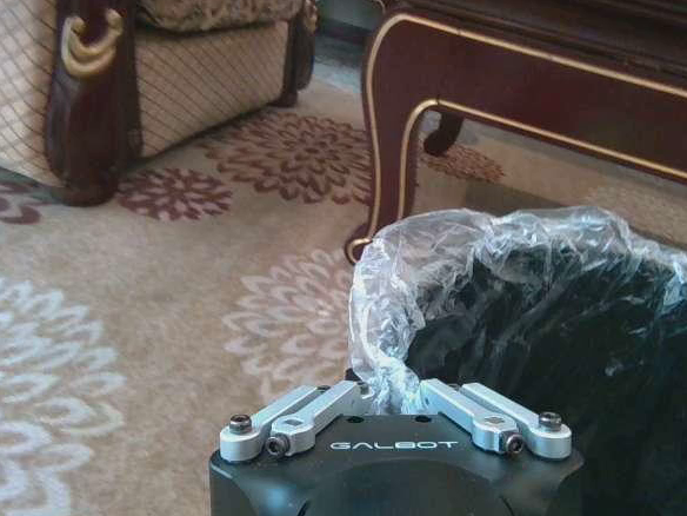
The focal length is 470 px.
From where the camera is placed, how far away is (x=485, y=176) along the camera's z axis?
1352mm

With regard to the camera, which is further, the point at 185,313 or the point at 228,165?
the point at 228,165

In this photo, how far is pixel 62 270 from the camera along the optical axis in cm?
69.4

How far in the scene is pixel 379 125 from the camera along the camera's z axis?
711 mm

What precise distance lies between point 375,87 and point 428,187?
54.8 centimetres

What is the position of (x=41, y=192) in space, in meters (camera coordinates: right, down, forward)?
(-0.546, -0.118, 0.848)

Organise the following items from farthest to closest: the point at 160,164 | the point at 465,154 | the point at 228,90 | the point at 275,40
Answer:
the point at 465,154 > the point at 275,40 > the point at 228,90 > the point at 160,164

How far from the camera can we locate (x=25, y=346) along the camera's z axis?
1.867ft

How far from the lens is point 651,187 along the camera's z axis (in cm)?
156.6

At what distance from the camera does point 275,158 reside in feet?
3.84

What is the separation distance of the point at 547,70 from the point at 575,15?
0.07 m

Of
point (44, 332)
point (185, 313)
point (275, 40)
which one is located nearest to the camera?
point (44, 332)

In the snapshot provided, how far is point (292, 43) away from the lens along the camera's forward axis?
1.36 metres

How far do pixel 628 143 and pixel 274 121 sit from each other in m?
1.00

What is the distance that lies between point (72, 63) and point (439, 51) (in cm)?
53.3

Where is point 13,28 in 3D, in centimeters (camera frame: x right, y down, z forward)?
(-46.5, -32.3, 66.8)

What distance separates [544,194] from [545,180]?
131mm

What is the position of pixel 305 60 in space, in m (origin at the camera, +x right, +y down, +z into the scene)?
(-0.118, -0.608, 1.442)

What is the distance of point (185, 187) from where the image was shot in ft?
3.15

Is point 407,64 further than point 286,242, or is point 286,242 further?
point 286,242

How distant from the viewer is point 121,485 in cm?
45.5

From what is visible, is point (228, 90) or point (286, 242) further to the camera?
point (228, 90)

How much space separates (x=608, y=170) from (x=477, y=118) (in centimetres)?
125.1
